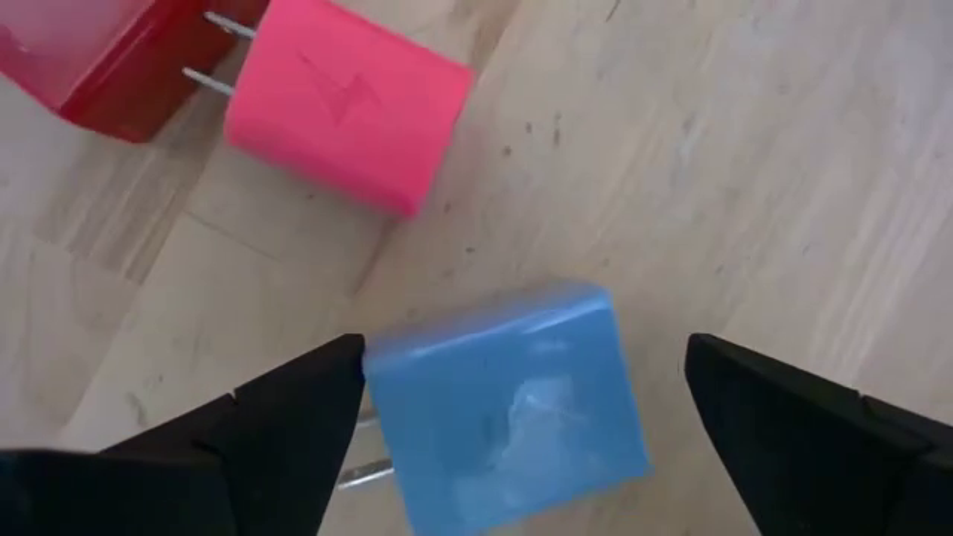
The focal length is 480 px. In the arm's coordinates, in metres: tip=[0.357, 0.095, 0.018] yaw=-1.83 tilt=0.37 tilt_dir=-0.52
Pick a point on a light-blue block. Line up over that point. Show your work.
Light-blue block: at (507, 405)
Going straight down, the gripper lands at: (525, 351)
Error right in the image ~ -0.006 m
Error up in the image ~ -0.010 m
Image right, in the arm's axes = (cos(yaw), sin(yaw)) = (cos(-1.83), sin(-1.83)) = (-0.256, -0.967)
Image up, in the arm's axes = (-sin(yaw), cos(yaw)) = (0.967, -0.256)
Move = error right * image right + error up * image up = -0.006 * (-0.256, -0.967) + (-0.010) * (0.967, -0.256) = (-0.008, 0.008) m
Target = tip + move = (0.357, 0.095) + (-0.008, 0.008) = (0.349, 0.103) m
Distance to move = sqrt((-0.008)**2 + 0.008**2) = 0.011 m
Lined up before the move (within 0.02 m)? 0.011 < 0.02, so yes
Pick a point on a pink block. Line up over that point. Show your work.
Pink block: at (349, 101)
Going straight down, the gripper lands at: (525, 351)
Error right in the image ~ -0.037 m
Error up in the image ~ 0.048 m
Image right, in the arm's axes = (cos(yaw), sin(yaw)) = (cos(-1.83), sin(-1.83)) = (-0.256, -0.967)
Image up, in the arm's axes = (-sin(yaw), cos(yaw)) = (0.967, -0.256)
Move = error right * image right + error up * image up = -0.037 * (-0.256, -0.967) + 0.048 * (0.967, -0.256) = (0.056, 0.023) m
Target = tip + move = (0.357, 0.095) + (0.056, 0.023) = (0.413, 0.118) m
Distance to move = sqrt(0.056**2 + 0.023**2) = 0.061 m
Lined up before the move (within 0.02 m)? 0.061 >= 0.02, so no
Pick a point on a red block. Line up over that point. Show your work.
Red block: at (81, 60)
Going straight down, the gripper lands at: (525, 351)
Error right in the image ~ -0.084 m
Error up in the image ~ 0.054 m
Image right, in the arm's axes = (cos(yaw), sin(yaw)) = (cos(-1.83), sin(-1.83)) = (-0.256, -0.967)
Image up, in the arm's axes = (-sin(yaw), cos(yaw)) = (0.967, -0.256)
Move = error right * image right + error up * image up = -0.084 * (-0.256, -0.967) + 0.054 * (0.967, -0.256) = (0.074, 0.067) m
Target = tip + move = (0.357, 0.095) + (0.074, 0.067) = (0.431, 0.162) m
Distance to move = sqrt(0.074**2 + 0.067**2) = 0.100 m
Lined up before the move (within 0.02 m)? 0.100 >= 0.02, so no
